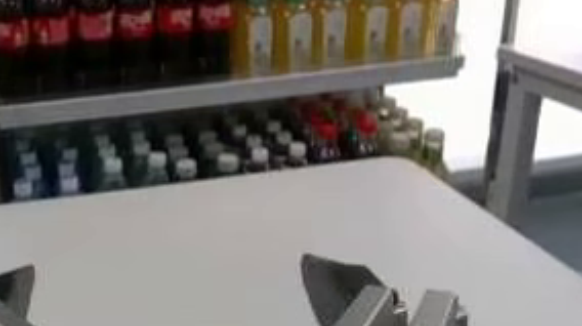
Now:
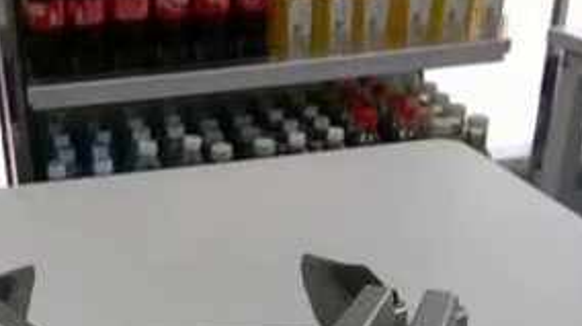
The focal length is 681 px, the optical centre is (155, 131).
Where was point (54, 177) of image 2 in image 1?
[20, 195]
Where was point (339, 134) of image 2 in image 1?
[301, 149]
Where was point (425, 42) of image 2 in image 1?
[382, 58]
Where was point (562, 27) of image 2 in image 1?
[511, 44]
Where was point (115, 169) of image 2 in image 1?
[81, 186]
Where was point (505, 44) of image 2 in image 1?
[458, 60]
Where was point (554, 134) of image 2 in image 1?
[506, 147]
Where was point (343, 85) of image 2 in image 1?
[305, 100]
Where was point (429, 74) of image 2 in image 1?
[388, 89]
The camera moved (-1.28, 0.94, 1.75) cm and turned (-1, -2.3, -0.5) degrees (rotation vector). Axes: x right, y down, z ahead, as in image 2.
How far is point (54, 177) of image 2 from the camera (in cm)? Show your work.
In image 1: (20, 195)
Lens distortion: small
Without the rotation = (20, 195) rotated by (1, 2.3, 0.5) degrees = (48, 182)
Parallax in x = 48 - 54 = -6 px, too small to triangulate
Estimated depth ~ 118.5 cm
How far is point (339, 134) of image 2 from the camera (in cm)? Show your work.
In image 1: (301, 149)
Lens distortion: small
Without the rotation = (301, 149) rotated by (1, 2.3, 0.5) degrees = (330, 139)
Parallax in x = 330 - 339 = -9 px, too small to triangulate
Estimated depth ~ 124.1 cm
